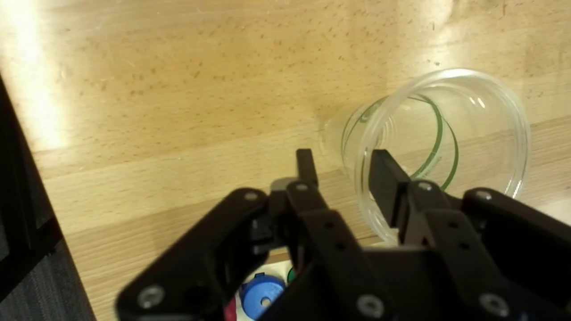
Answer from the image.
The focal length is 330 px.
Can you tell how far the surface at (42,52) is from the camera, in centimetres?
20.5

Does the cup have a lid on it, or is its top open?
The top of the cup is open, with no lid on it.

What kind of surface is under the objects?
A light wooden tabletop

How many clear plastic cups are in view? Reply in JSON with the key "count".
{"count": 1}

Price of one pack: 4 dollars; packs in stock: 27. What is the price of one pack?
4 dollars

